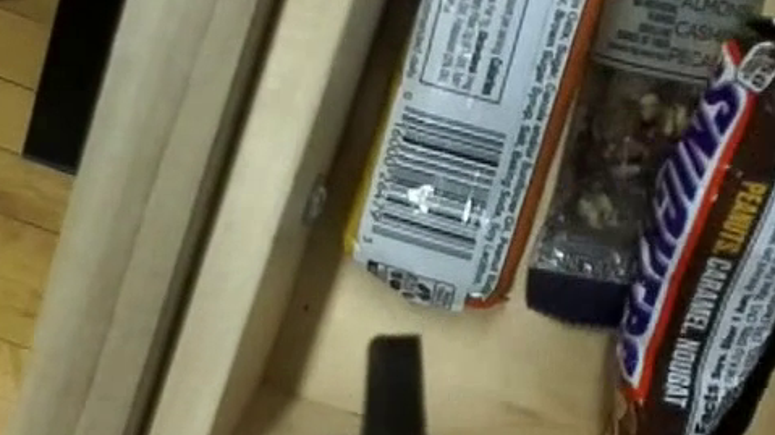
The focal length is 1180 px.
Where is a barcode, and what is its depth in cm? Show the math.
Pixel: (442, 157)
Edge pixels: (419, 247), (454, 120)
Size in pixels = √((454 - 419)² + (247 - 120)²) = 132 px
True size ≈ 3.1 cm
Depth = focal length · true size / size in pixels = 1180 · 3.1 / 132 = 27.7 cm
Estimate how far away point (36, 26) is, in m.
1.009
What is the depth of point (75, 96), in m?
0.943
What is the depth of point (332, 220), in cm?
30.5
